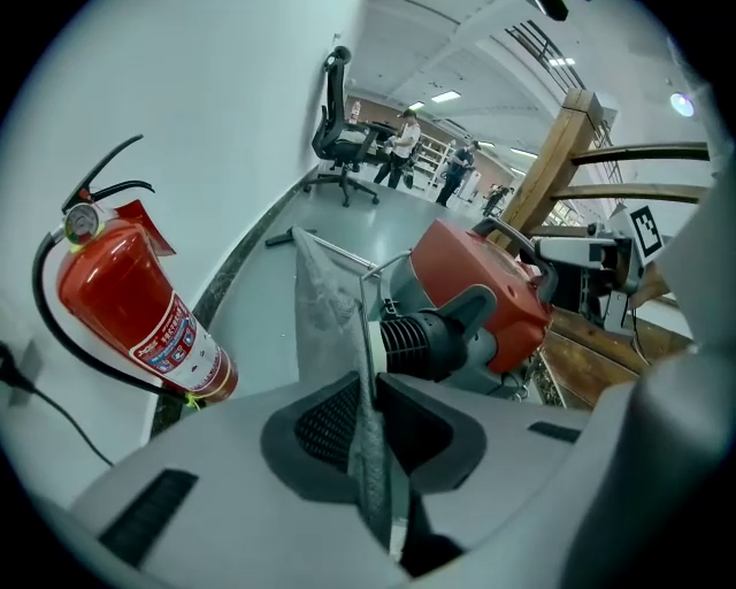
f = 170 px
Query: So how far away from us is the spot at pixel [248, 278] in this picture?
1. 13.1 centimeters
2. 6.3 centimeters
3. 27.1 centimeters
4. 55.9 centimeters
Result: 4
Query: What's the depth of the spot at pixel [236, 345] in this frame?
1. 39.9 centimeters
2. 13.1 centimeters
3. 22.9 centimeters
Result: 1
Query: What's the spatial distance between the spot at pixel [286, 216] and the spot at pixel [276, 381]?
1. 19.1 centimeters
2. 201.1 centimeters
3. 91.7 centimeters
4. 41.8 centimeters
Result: 3
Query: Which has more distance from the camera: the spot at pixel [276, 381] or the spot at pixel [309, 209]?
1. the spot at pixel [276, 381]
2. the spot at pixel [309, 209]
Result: 2
